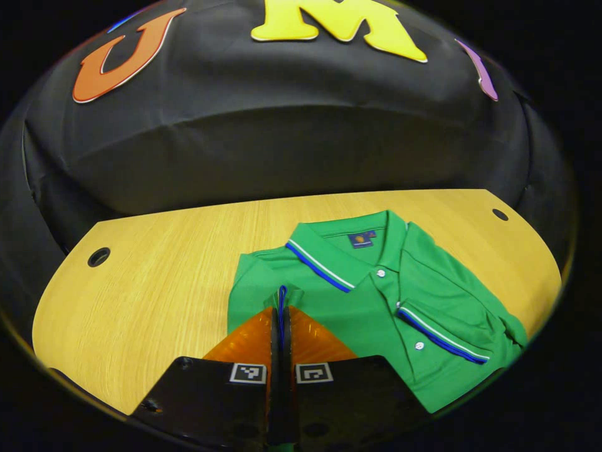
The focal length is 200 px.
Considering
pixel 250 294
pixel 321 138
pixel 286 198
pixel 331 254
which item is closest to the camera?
pixel 250 294

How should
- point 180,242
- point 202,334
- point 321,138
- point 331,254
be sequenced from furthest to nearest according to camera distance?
point 321,138, point 180,242, point 331,254, point 202,334

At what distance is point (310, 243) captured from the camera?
22.7 centimetres

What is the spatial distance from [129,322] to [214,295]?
104 millimetres

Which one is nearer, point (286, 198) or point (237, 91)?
point (237, 91)

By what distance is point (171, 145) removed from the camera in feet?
0.834

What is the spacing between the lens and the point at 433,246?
7.95 inches

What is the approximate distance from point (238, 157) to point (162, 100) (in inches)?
7.25

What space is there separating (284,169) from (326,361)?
293mm

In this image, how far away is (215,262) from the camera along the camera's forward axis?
212mm

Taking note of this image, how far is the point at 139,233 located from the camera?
0.257m

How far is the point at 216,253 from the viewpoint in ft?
0.738

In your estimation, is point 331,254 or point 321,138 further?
point 321,138

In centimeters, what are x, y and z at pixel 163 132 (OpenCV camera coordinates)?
(-21.8, -17.6, 23.7)

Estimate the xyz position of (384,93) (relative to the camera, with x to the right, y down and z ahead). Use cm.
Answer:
(14.0, -23.8, 23.1)

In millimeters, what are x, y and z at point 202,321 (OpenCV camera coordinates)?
(-83, 95, 141)

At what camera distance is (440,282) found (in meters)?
0.158

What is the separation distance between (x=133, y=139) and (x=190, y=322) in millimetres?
348

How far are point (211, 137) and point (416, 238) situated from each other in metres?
0.329

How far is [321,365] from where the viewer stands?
64 mm

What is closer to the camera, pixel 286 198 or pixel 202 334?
pixel 202 334

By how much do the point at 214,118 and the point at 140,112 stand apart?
0.149 meters

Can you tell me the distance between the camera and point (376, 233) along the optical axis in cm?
24.4
